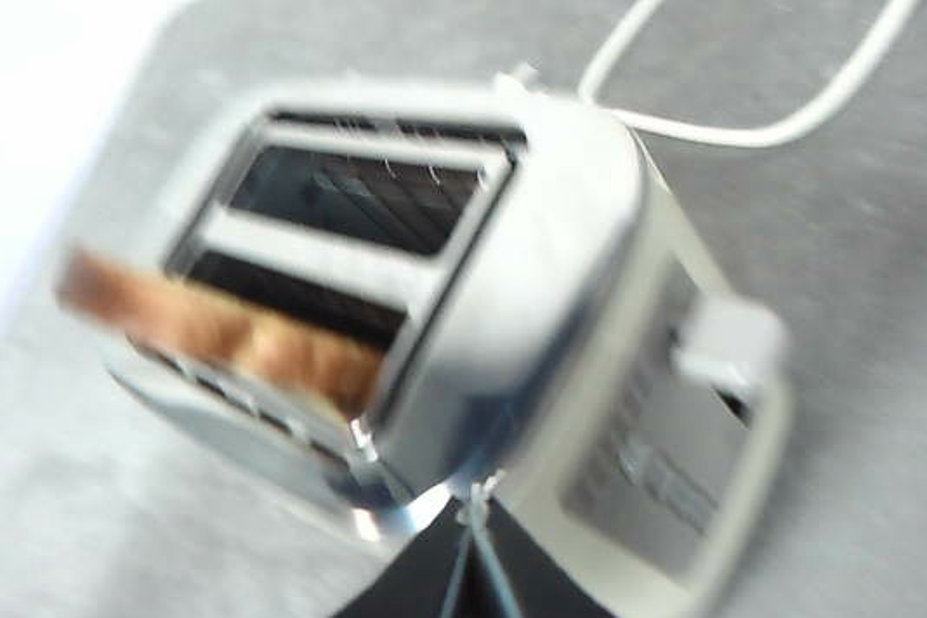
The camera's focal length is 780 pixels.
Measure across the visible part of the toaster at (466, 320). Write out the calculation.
True size ≈ 28.8 cm
Endpoints: (157, 217), (787, 427)
Size in pixels = sqrt((787 - 157)^2 + (427 - 217)^2) = 664 px
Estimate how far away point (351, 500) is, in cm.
22.2
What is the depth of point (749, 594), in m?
0.327
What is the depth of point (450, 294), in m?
0.234
